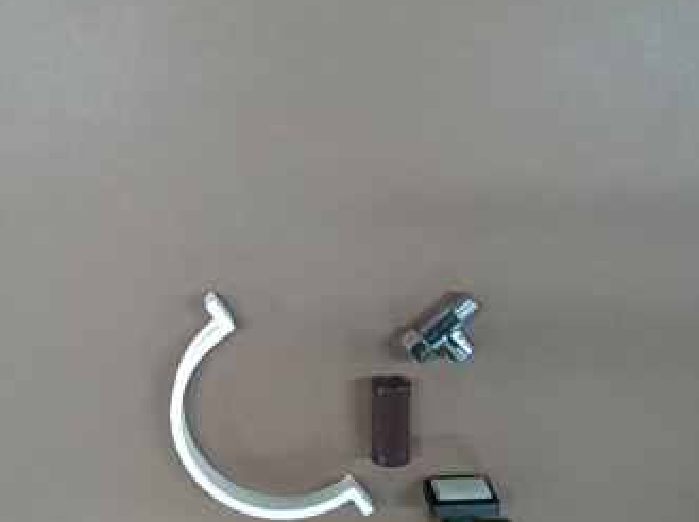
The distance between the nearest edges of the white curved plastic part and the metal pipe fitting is 93 mm.
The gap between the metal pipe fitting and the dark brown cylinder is 18 mm.
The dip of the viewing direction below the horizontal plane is 77 deg.
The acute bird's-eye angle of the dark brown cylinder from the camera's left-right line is 90 deg.
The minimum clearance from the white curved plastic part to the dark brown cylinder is 18 mm.
